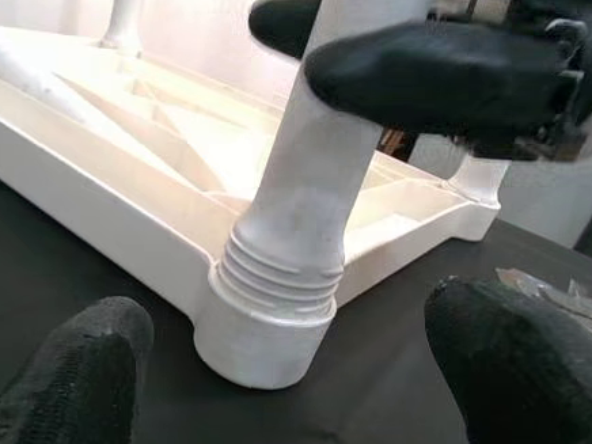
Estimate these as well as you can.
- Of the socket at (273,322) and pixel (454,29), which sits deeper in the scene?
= socket at (273,322)
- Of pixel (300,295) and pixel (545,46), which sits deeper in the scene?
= pixel (300,295)
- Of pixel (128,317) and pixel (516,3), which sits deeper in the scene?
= pixel (516,3)
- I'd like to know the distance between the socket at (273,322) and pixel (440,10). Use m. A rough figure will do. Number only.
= 0.12
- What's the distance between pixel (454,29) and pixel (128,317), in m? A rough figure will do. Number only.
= 0.11
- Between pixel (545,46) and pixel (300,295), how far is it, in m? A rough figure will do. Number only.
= 0.10
